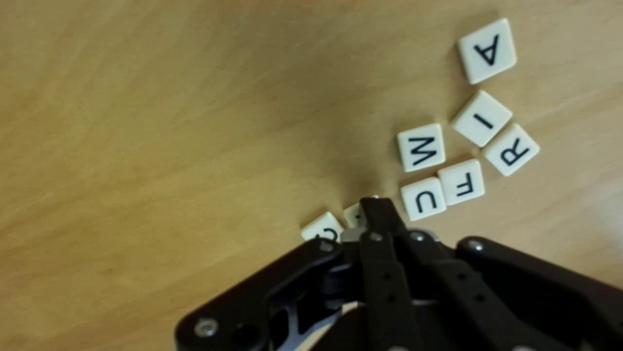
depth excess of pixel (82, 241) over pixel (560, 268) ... 7 cm
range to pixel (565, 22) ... 14 cm
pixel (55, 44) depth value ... 14 cm
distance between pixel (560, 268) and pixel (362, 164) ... 8 cm
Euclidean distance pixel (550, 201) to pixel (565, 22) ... 8 cm
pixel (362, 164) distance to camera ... 16 cm
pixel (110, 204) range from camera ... 17 cm
